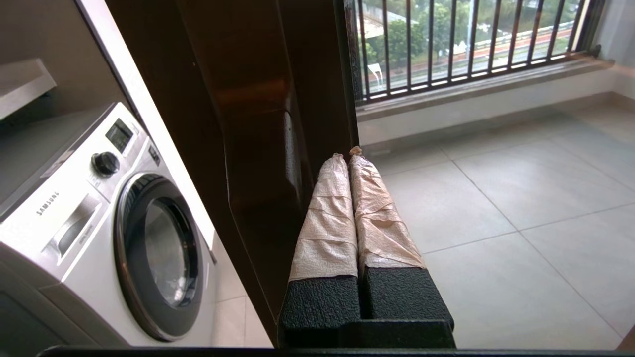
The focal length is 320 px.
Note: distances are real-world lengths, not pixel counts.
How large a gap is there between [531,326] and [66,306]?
1.37m

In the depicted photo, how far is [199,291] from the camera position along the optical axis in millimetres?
1076

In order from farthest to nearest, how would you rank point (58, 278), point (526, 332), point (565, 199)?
point (565, 199), point (526, 332), point (58, 278)

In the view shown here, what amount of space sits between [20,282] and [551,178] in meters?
2.17

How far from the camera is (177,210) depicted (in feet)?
3.60

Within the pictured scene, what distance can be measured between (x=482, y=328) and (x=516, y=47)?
1.82 meters

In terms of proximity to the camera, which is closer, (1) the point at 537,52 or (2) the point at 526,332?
(2) the point at 526,332

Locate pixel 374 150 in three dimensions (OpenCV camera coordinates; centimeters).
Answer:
(38.7, -22.7, 222.7)

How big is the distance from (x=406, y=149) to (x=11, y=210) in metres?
2.01

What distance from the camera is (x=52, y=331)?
0.58m

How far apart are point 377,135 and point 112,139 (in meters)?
1.68

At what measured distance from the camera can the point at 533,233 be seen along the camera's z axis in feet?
4.88

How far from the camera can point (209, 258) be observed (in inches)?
54.91

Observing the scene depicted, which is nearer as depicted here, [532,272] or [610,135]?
[532,272]

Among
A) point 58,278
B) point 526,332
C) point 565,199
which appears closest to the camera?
point 58,278

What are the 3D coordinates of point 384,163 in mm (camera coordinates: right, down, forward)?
(425, -126, 2081)

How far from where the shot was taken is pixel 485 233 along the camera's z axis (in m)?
1.52

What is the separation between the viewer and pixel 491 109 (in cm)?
217.7

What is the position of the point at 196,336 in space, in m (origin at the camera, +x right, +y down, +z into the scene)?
(-0.390, 0.492, 1.028)

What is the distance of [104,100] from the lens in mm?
914

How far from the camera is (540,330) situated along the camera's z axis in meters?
1.13

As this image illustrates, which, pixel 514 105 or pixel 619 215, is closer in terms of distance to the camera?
pixel 619 215

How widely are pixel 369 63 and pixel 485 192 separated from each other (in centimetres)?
102.6
